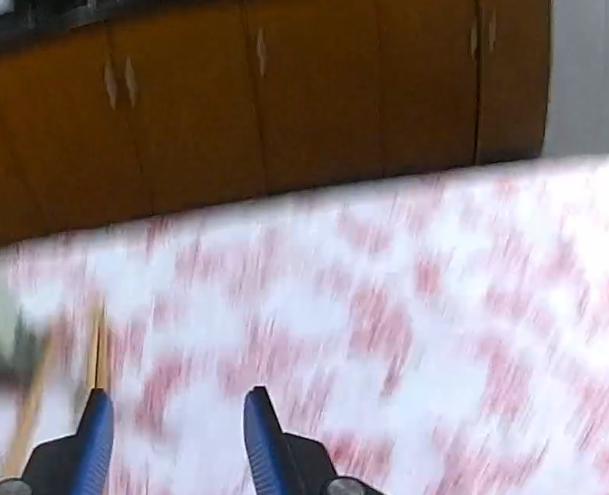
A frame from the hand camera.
depth of the tabletop at pixel (491, 323) -> 29.3 centimetres
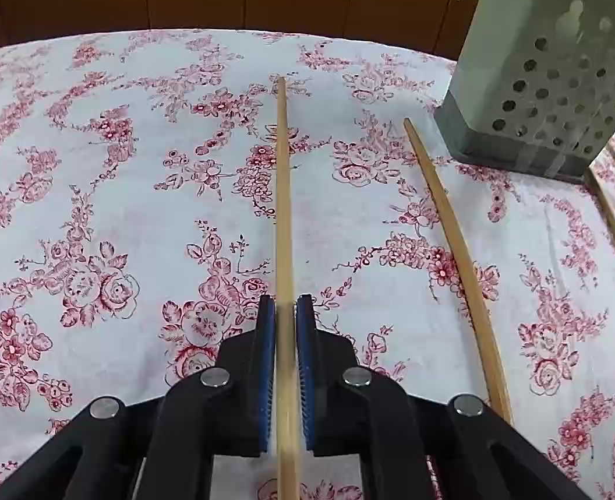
depth of the pale green perforated utensil holder at pixel (554, 71) -> 14.4 centimetres
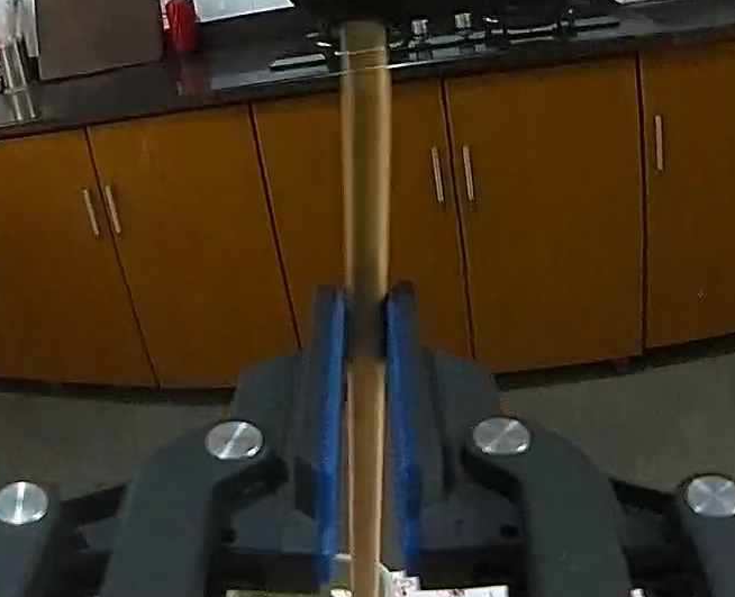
depth of the surface at (707, 108) -> 118.8 centimetres
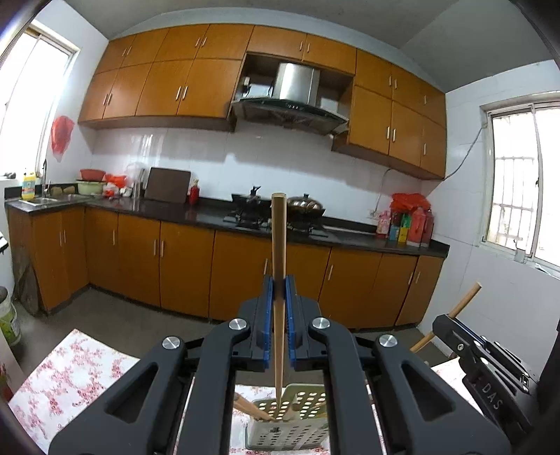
depth of the surface at (137, 250) -> 126.8 centimetres
